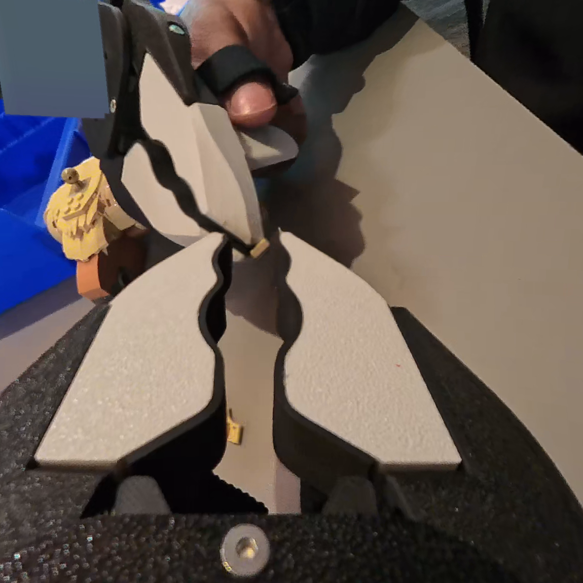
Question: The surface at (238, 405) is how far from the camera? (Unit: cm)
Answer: Maybe 19.6 cm.

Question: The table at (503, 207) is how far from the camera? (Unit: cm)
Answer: Maybe 19.9 cm.

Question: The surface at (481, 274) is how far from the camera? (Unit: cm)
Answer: Maybe 18.6 cm.

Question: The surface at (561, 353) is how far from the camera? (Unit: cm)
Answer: Maybe 15.9 cm.

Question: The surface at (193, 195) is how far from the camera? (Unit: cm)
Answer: Maybe 16.1 cm.

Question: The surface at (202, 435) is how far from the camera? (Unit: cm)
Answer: Maybe 7.0 cm.

